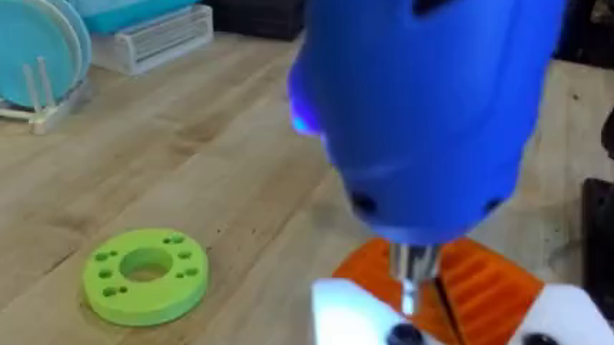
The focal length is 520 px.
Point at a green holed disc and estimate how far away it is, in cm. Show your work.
Pixel: (146, 268)
Endpoints: (83, 277), (208, 277)
Apparent size = 208 - 83 = 125 px
True size: about 8.9 cm
Distance = focal length * true size / apparent size = 520 * 8.9 / 125 = 37.0 cm
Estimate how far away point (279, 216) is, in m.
0.478
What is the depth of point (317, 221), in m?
0.478
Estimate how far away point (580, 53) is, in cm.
149.5
